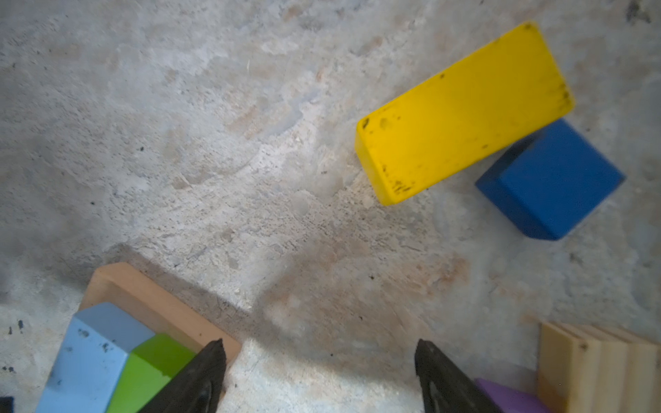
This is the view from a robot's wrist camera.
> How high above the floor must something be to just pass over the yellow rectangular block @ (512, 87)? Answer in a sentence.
Its top is 2.8 centimetres up.
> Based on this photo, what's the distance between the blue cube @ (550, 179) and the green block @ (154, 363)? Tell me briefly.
~15.8 centimetres
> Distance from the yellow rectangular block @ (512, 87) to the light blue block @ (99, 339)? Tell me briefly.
About 16.8 centimetres, straight-line.
